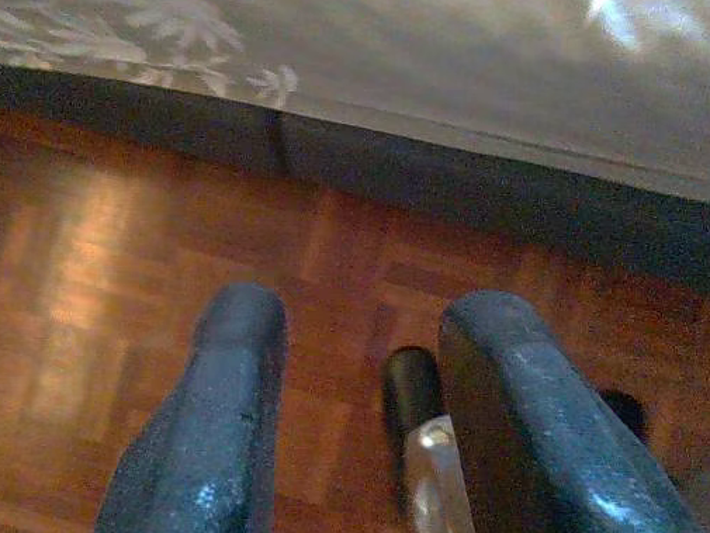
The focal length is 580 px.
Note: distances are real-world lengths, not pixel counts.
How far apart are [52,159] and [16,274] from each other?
0.146 m

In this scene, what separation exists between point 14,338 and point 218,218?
285mm

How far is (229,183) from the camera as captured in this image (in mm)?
670

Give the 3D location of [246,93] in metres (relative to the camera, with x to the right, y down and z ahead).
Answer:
(-0.081, -0.129, 0.424)

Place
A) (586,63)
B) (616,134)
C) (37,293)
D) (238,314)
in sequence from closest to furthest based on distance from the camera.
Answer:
(238,314), (586,63), (616,134), (37,293)

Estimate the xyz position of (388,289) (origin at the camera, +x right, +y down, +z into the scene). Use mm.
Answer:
(38, 27, 674)

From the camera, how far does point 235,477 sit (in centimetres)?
5.7

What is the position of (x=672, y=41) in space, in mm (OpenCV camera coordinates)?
(154, -110, 289)

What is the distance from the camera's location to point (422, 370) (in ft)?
2.083

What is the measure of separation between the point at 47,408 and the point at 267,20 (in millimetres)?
546

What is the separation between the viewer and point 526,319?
8.8cm

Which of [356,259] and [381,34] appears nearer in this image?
[381,34]

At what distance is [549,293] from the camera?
680 millimetres

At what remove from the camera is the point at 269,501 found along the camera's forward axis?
0.068m

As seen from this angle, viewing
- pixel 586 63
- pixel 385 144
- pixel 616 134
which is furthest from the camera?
pixel 385 144

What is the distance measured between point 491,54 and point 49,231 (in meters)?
0.568

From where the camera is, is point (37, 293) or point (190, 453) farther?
point (37, 293)

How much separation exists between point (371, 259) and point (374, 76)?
0.331m

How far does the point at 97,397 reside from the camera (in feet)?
2.148

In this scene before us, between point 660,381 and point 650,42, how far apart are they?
0.507 metres

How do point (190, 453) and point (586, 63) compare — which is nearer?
point (190, 453)

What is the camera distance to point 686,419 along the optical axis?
2.231 ft

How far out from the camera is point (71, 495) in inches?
25.37
